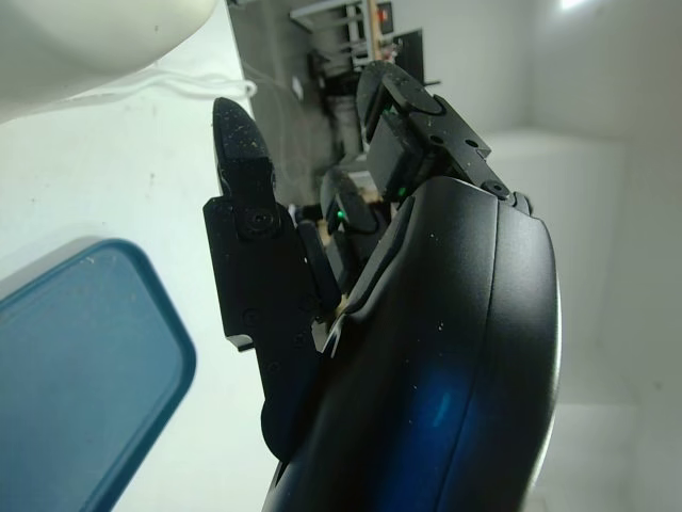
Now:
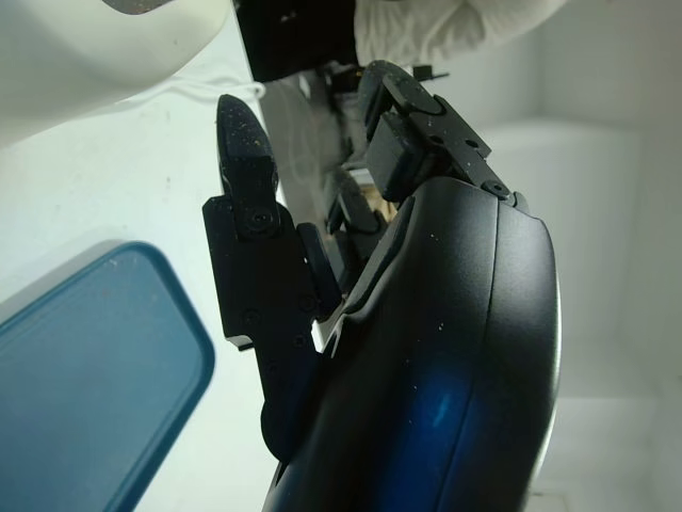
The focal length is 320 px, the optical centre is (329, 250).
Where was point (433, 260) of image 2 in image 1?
on the gripper
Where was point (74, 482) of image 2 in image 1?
[42, 488]
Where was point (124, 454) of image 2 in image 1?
[96, 460]
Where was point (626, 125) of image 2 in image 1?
[613, 138]
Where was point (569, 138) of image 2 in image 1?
[558, 148]
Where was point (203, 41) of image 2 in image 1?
[184, 30]
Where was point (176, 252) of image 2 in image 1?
[158, 250]
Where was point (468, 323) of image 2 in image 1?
on the gripper
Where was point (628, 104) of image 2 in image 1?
[615, 117]
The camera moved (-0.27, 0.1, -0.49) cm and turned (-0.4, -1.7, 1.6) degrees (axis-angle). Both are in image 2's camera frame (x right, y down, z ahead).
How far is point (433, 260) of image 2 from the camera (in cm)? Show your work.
Same point in image 1: it moves with the camera, so can't triangulate
Depth by eye ≈ 6.7 cm
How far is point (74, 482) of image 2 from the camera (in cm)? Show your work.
Same point in image 1: (42, 488)
Lens distortion: too large to triangulate
Depth by eye ≈ 18.8 cm
